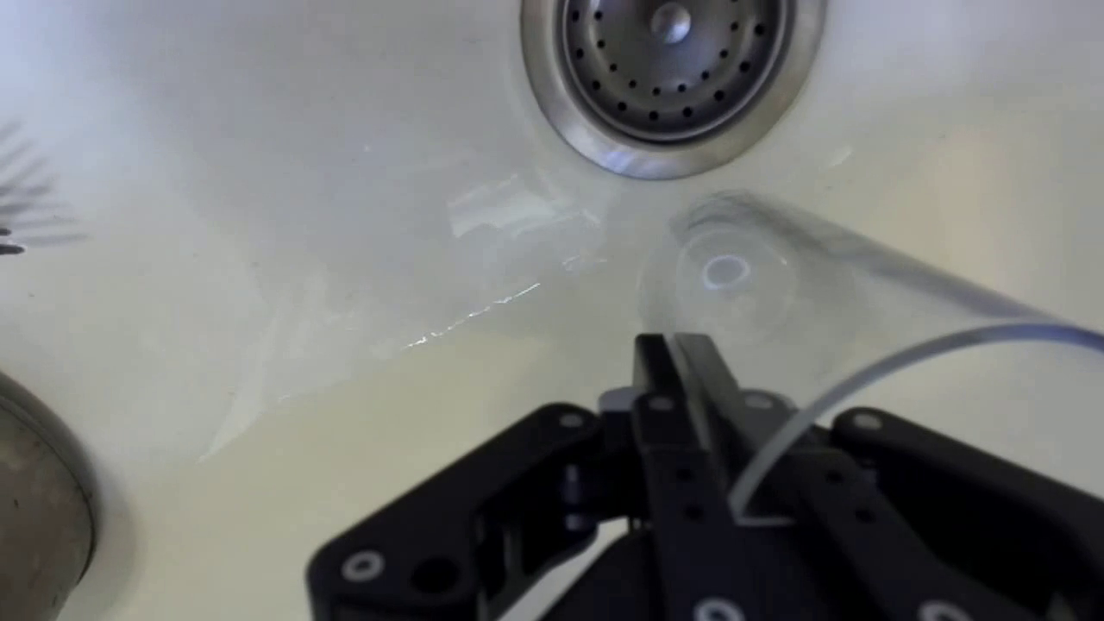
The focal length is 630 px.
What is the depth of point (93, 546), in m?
0.302
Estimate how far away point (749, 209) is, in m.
0.262
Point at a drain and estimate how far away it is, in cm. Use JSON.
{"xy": [665, 78], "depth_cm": 23.8}
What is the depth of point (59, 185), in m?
0.219
